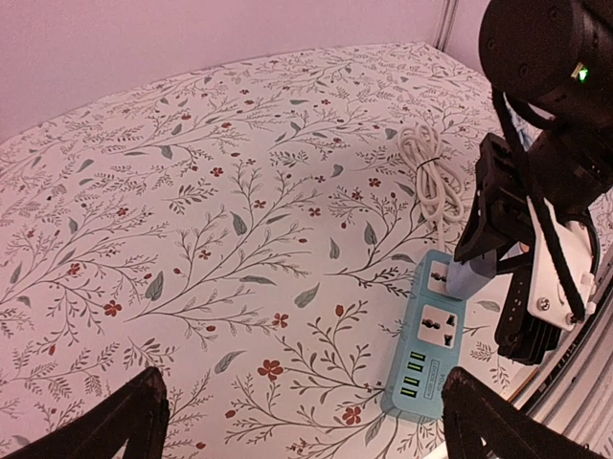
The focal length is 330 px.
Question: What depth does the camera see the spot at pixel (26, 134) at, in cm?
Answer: 45.1 centimeters

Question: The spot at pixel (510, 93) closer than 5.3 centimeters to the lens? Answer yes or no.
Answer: no

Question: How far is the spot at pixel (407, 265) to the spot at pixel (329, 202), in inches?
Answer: 4.5 inches

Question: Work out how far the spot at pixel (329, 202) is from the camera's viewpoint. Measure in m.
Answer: 0.374 meters

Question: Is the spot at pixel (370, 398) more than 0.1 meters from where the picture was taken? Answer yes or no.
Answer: yes

